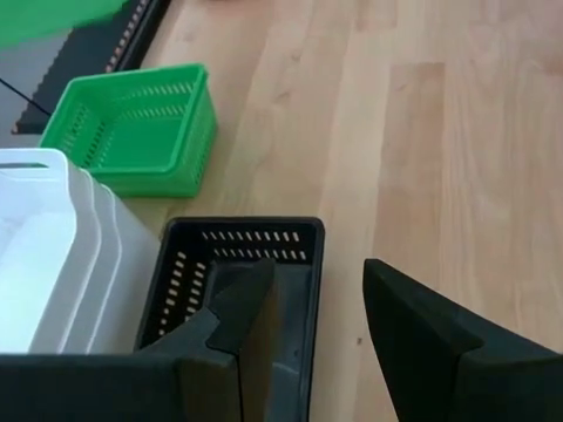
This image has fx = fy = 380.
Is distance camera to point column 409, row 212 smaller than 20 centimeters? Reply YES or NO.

NO

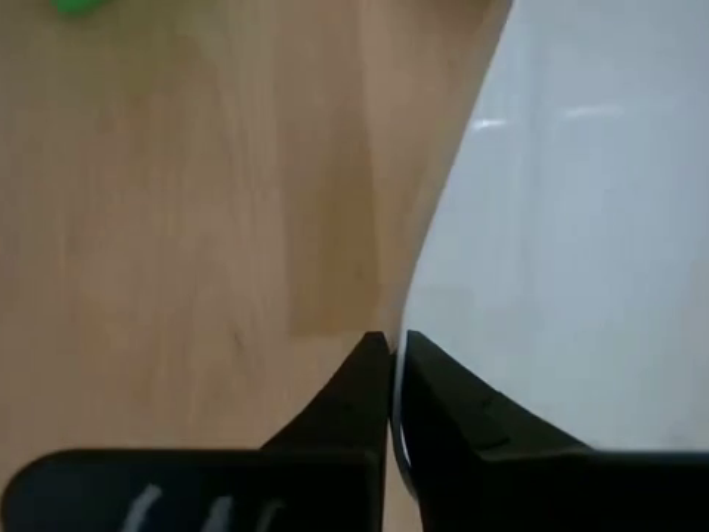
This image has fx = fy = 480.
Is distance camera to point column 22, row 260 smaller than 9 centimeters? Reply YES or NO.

NO

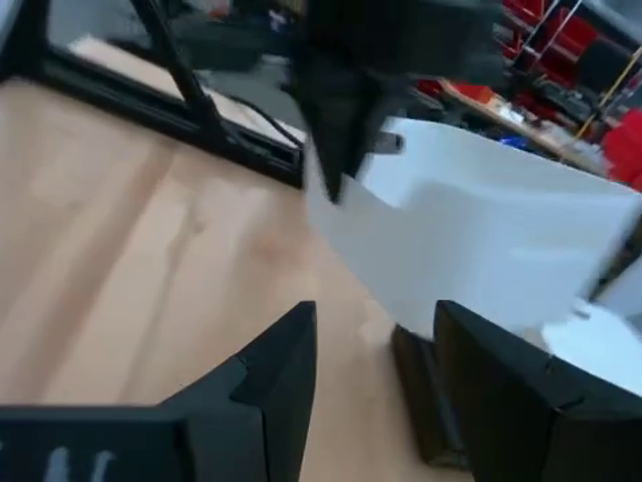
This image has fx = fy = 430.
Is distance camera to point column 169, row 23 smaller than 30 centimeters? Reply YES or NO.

NO

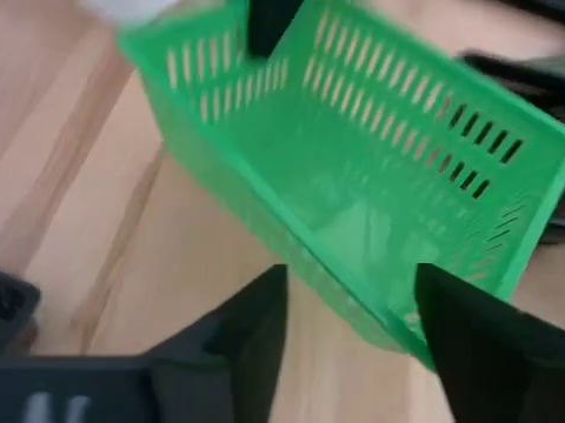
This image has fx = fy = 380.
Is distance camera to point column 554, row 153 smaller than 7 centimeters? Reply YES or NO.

NO

